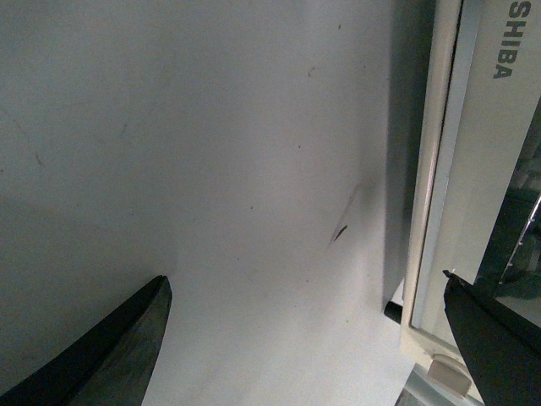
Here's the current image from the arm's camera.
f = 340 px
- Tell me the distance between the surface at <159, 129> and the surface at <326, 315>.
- 173 mm
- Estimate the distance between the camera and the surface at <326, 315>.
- 218 mm
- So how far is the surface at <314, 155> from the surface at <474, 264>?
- 134 mm
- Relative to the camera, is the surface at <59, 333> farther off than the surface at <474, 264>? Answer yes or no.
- no
